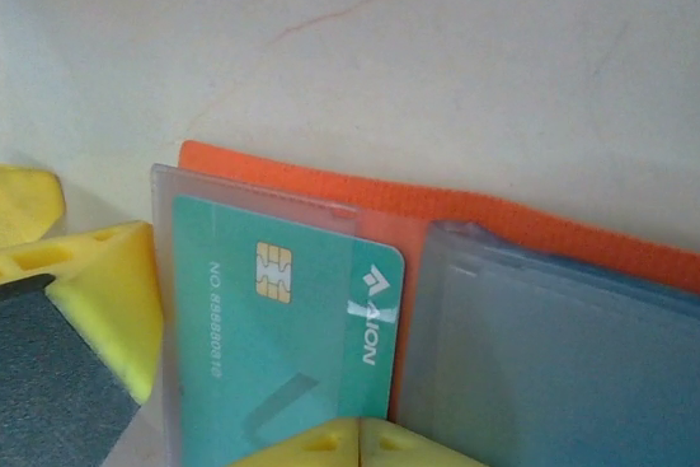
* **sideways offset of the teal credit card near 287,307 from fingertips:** Left 1.5 cm.
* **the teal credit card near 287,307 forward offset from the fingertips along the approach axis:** 1.8 cm.
